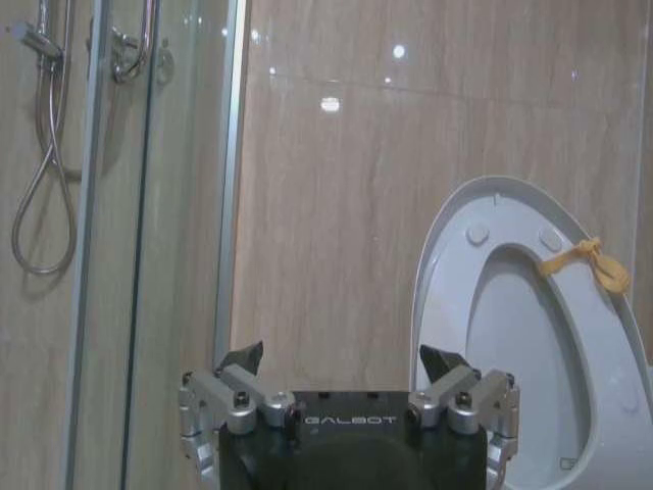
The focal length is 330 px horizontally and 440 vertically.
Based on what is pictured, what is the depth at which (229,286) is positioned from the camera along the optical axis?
2.762 ft

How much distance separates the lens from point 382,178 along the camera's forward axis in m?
0.879

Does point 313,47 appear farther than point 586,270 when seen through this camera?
Yes

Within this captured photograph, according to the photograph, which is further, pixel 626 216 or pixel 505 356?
pixel 626 216

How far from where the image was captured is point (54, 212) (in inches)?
32.92

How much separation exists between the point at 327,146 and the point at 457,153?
0.350 meters

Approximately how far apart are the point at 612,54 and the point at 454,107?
0.439 m

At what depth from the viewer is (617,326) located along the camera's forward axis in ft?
1.774

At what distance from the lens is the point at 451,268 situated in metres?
0.586

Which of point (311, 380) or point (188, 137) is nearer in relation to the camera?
point (188, 137)

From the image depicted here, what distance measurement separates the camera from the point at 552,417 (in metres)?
0.568

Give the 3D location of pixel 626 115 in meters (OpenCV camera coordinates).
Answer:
(0.803, -0.266, 0.872)

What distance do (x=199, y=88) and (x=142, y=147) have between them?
9.96 inches

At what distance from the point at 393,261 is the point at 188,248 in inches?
19.46

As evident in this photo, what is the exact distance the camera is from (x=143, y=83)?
500 millimetres

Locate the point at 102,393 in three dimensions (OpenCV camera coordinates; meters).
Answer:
(-0.292, 0.141, 0.428)

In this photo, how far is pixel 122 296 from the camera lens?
1.459 feet

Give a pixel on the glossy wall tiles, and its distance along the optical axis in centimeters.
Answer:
(330, 102), 88.9 centimeters
